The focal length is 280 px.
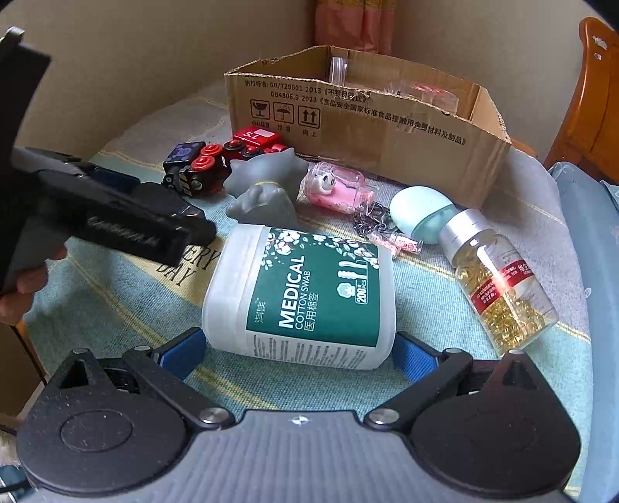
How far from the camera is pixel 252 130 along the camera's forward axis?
0.784 feet

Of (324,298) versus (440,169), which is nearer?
(324,298)

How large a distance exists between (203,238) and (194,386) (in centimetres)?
9.5

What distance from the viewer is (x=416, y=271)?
7.14 inches

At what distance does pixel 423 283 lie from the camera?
0.575ft

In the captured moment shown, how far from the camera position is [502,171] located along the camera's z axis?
275 mm

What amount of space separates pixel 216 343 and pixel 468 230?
0.155 metres

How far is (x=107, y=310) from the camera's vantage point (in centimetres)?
15.6

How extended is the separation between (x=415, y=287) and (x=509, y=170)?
26.0 centimetres

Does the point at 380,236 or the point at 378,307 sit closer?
the point at 378,307

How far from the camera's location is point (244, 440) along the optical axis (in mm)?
49

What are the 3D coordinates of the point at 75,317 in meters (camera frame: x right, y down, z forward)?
(-0.153, 0.035, 0.150)

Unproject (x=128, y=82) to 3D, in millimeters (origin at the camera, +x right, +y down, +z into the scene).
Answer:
(-269, -286, 323)

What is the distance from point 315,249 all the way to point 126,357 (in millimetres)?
93

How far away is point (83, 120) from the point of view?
0.937 feet

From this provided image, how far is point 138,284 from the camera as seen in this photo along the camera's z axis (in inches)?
6.66

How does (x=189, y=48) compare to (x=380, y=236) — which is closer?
(x=380, y=236)

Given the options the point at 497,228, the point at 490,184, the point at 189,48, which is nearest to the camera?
the point at 490,184

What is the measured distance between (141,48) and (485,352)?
56.2cm

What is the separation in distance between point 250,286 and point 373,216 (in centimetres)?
12.0

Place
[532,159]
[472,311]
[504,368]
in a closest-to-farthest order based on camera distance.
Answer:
1. [504,368]
2. [472,311]
3. [532,159]

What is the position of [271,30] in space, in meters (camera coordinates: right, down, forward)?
(-0.072, -0.599, 0.550)

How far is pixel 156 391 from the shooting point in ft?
0.211
